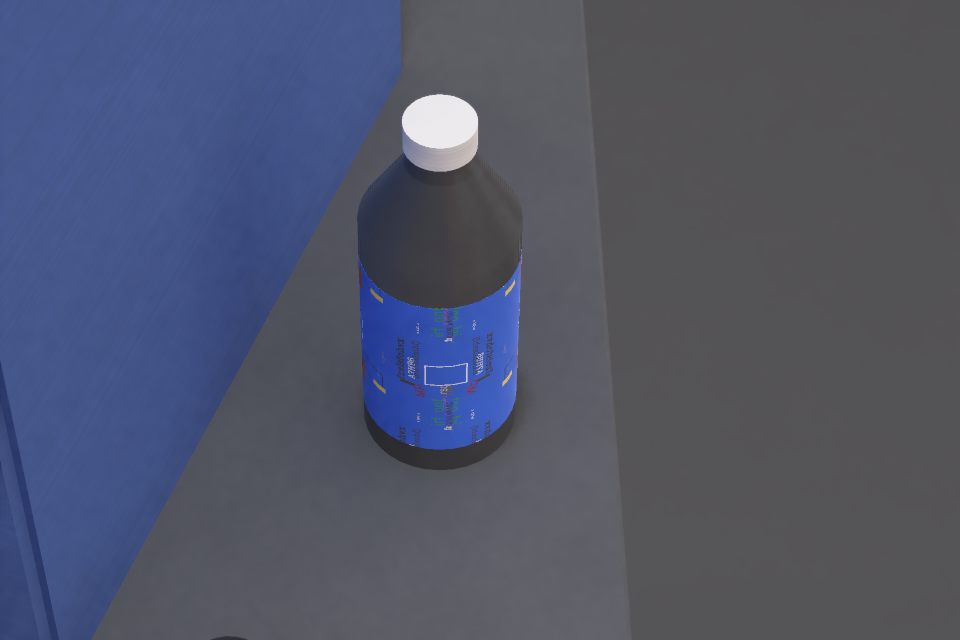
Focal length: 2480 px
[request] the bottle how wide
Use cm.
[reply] Approx. 6.7 cm.
